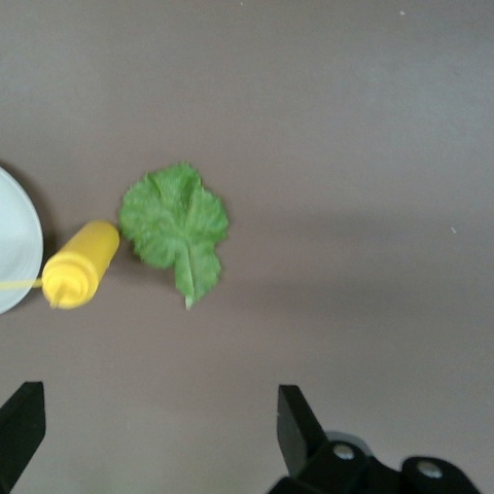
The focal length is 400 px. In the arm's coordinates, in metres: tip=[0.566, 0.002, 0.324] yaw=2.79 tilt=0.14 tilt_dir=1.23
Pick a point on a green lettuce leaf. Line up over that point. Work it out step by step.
Green lettuce leaf: at (173, 220)
Where the gripper would land: (178, 233)
Error right in the picture ≈ -0.006 m
Error up in the picture ≈ 0.015 m
Picture right, in the arm's axes = (cos(yaw), sin(yaw)) = (cos(2.79), sin(2.79)) = (-0.939, 0.344)
Picture up, in the arm's axes = (-sin(yaw), cos(yaw)) = (-0.344, -0.939)
Move = error right × picture right + error up × picture up = -0.006 × (-0.939, 0.344) + 0.015 × (-0.344, -0.939) = (0.000, -0.016) m
New position = tip + move = (0.566, 0.002) + (0.000, -0.016) = (0.566, -0.014) m
Distance to move = √(0.000² + (-0.016)²) = 0.016 m
Lined up before the move (within 0.02 m)? 0.016 < 0.02, so yes
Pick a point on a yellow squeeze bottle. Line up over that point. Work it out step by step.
Yellow squeeze bottle: at (72, 273)
Where the gripper would land: (178, 233)
Error right in the picture ≈ -0.084 m
Error up in the picture ≈ -0.002 m
Picture right, in the arm's axes = (cos(yaw), sin(yaw)) = (cos(2.79), sin(2.79)) = (-0.939, 0.344)
Picture up, in the arm's axes = (-sin(yaw), cos(yaw)) = (-0.344, -0.939)
Move = error right × picture right + error up × picture up = -0.084 × (-0.939, 0.344) + (-0.002) × (-0.344, -0.939) = (0.080, -0.027) m
New position = tip + move = (0.566, 0.002) + (0.080, -0.027) = (0.646, -0.025) m
Distance to move = √(0.080² + (-0.027)²) = 0.084 m
Lined up before the move (within 0.02 m)? 0.084 ≥ 0.02, so no
